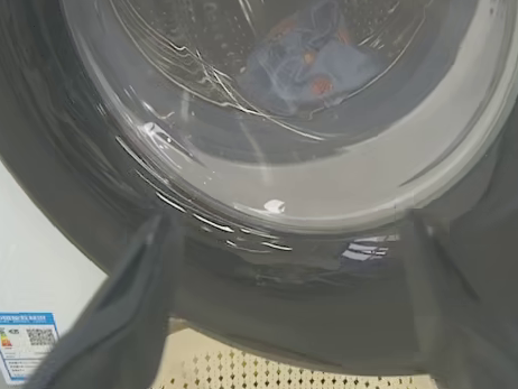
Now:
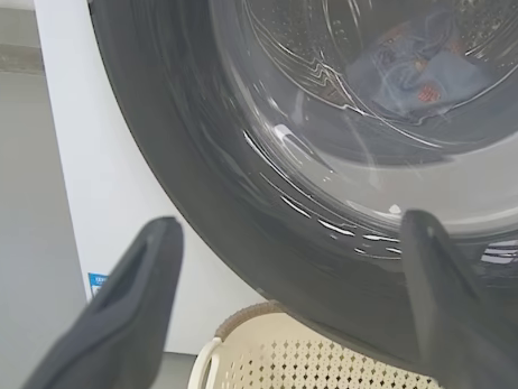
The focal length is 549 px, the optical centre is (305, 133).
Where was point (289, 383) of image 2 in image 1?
out of view
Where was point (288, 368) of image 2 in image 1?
[214, 380]
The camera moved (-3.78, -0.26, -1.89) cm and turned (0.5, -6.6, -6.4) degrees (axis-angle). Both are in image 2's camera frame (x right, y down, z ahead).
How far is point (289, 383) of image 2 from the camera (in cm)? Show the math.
Same point in image 1: out of view, so can't triangulate
Estimated depth ≈ 58.4 cm
